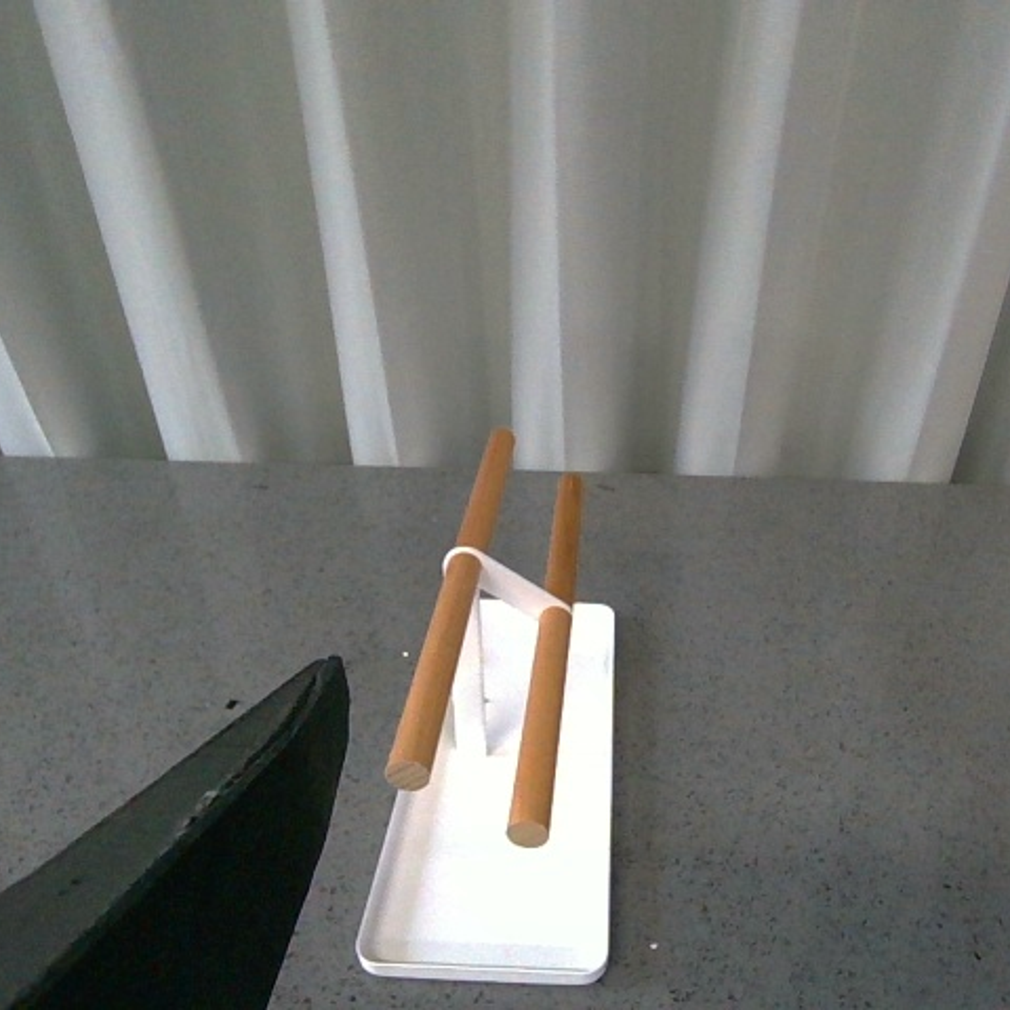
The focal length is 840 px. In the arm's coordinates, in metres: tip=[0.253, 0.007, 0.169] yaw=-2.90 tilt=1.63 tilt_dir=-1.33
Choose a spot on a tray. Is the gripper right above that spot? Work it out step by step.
Tray: at (493, 884)
Going straight down, the gripper lands: below the picture
Offset right in the picture ~ -0.052 m
Offset up in the picture ~ 0.182 m
Picture right, in the arm's axes = (cos(yaw), sin(yaw)) = (cos(-2.90), sin(-2.90)) = (-0.971, -0.239)
Picture up, in the arm's axes = (-sin(yaw), cos(yaw)) = (0.239, -0.971)
Move = offset right * picture right + offset up * picture up = -0.052 * (-0.971, -0.239) + 0.182 * (0.239, -0.971) = (0.094, -0.164) m
New position = tip + move = (0.253, 0.007) + (0.094, -0.164) = (0.347, -0.157) m
Distance to move = sqrt(0.094**2 + (-0.164)**2) = 0.189 m
Lined up (within 0.02 m)? 0.189 >= 0.02, so no
